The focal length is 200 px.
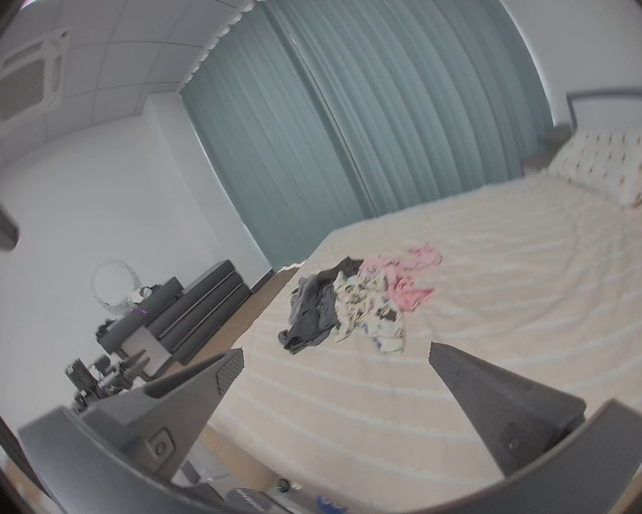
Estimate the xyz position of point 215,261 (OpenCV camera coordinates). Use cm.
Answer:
(-138.8, 5.9, 244.9)

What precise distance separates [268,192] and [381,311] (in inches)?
75.72

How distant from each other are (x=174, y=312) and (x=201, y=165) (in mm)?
1726

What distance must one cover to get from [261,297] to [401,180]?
1950 mm

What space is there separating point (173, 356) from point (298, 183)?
2.067 metres

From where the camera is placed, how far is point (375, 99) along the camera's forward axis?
120.2cm

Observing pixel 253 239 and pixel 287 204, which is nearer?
pixel 287 204

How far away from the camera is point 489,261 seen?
1.635 feet

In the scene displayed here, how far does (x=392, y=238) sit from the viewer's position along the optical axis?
39.32 inches

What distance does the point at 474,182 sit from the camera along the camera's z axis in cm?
119.6

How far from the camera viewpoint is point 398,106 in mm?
1164

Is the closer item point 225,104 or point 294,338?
point 294,338

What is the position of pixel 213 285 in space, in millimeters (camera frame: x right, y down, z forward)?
(-1207, 320, 2078)

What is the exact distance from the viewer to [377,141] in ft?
4.486

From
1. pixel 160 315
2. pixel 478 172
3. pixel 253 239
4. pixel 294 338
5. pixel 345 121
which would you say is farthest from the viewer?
pixel 253 239

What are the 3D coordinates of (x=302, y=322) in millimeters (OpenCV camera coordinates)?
(-59, 209, 617)

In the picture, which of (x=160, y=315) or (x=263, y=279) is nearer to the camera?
(x=160, y=315)

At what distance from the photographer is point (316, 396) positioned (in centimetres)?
42.9

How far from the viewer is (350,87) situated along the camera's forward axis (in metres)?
1.220

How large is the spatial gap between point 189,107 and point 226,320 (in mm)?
2723

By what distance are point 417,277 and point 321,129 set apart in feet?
4.842

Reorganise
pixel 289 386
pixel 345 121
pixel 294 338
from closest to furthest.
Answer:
pixel 289 386, pixel 294 338, pixel 345 121

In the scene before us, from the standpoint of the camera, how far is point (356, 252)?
1.055 metres
